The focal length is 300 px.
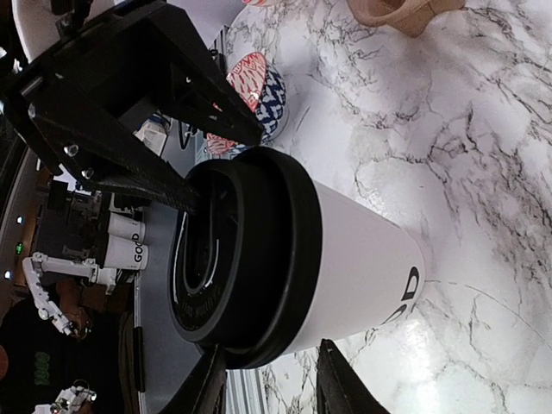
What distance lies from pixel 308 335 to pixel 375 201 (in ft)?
0.43

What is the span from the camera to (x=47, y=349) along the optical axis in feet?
2.38

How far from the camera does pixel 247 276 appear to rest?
80 mm

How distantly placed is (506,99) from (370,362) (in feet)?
0.61

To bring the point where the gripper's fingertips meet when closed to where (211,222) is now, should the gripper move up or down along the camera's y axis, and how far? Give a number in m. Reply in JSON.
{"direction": "up", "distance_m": 0.046}

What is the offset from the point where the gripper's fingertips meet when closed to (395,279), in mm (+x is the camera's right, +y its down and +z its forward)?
(57, -18, 33)

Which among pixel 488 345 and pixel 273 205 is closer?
pixel 273 205

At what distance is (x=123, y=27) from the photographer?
0.353ft

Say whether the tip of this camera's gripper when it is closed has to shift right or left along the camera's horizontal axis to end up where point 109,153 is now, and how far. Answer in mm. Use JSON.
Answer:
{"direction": "left", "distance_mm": 61}

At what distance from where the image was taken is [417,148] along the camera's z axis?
0.18 m

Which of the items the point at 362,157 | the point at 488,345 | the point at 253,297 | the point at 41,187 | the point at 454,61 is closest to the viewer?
the point at 253,297

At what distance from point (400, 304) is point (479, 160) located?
9.4 centimetres

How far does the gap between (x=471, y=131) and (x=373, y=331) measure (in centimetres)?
14.1

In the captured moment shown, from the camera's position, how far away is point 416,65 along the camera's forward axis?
187mm

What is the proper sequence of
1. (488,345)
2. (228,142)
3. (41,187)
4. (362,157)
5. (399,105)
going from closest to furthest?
(488,345)
(399,105)
(362,157)
(228,142)
(41,187)

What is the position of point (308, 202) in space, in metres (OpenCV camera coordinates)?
(0.012, -0.001, 0.089)

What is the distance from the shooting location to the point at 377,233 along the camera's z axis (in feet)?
0.40

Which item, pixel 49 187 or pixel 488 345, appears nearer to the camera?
pixel 488 345

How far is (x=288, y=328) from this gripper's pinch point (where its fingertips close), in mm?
20

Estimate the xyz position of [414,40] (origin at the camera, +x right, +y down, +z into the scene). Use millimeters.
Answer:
(114, -129, 190)

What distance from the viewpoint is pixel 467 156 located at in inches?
5.83

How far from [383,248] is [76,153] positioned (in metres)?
0.15

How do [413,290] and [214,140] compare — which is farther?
[214,140]

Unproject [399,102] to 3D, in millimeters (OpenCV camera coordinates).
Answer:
(96, -75, 195)

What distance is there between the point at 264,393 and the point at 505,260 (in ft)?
0.78

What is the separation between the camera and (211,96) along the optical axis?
126mm

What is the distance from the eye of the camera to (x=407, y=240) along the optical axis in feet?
0.49
